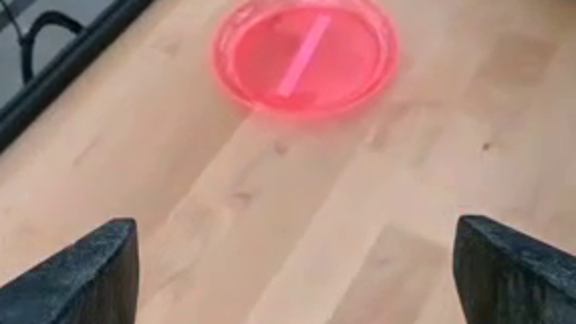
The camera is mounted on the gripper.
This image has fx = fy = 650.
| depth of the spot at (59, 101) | 55.0 cm |
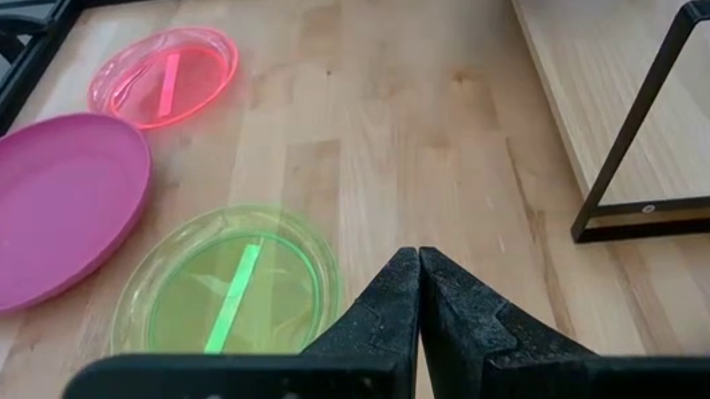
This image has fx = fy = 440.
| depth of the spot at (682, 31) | 15.7 cm |
